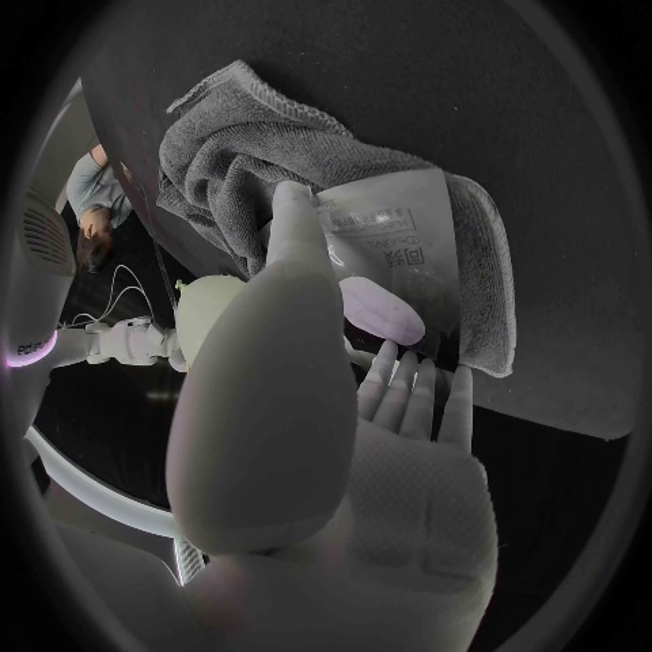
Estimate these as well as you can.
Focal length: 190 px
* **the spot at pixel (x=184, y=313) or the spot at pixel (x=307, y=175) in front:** spot at pixel (x=307, y=175)
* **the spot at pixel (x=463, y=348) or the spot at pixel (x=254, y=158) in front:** spot at pixel (x=254, y=158)
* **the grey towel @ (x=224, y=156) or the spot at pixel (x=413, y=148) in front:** spot at pixel (x=413, y=148)
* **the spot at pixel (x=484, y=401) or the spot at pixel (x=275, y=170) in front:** spot at pixel (x=275, y=170)
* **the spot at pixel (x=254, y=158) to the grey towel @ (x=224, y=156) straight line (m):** 0.021
